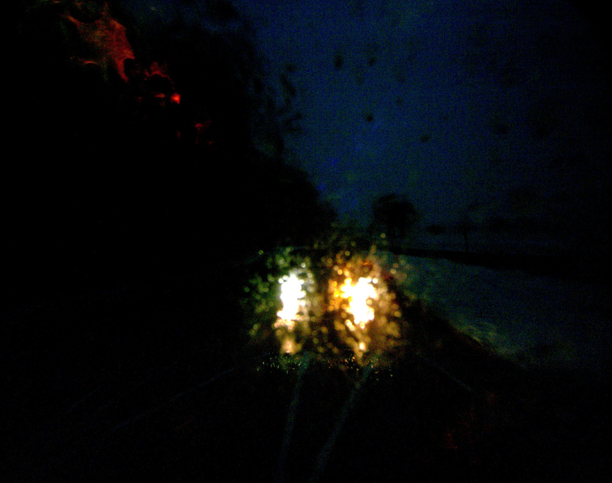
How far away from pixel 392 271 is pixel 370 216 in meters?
45.8

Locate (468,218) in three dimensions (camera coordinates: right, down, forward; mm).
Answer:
(6355, -1007, 8472)

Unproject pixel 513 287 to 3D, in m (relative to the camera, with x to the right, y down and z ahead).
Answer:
(5.31, 1.12, 5.54)

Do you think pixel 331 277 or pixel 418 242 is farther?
pixel 418 242

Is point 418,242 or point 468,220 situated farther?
point 418,242

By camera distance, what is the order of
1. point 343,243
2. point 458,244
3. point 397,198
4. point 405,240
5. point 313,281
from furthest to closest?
point 397,198
point 343,243
point 405,240
point 458,244
point 313,281

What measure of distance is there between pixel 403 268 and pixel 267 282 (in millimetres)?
5996

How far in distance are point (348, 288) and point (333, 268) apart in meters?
1.78

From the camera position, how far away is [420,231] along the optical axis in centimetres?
2609

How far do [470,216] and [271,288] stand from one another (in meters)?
8.17

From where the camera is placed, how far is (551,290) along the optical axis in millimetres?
5047

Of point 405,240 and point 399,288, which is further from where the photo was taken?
point 405,240

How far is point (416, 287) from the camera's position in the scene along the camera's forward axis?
648 cm

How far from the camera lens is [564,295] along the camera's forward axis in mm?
4676

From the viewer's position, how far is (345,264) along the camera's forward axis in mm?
5762

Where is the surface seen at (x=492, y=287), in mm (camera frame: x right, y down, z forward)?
(4821, 1140, 5602)

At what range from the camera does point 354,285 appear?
383 centimetres

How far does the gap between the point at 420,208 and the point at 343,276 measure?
83.4ft

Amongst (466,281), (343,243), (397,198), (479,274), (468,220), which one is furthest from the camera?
(397,198)

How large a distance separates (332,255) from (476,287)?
3982 millimetres

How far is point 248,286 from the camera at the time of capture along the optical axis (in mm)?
8002

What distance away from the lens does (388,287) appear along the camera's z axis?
23.2 ft

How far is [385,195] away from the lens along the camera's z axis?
51063mm
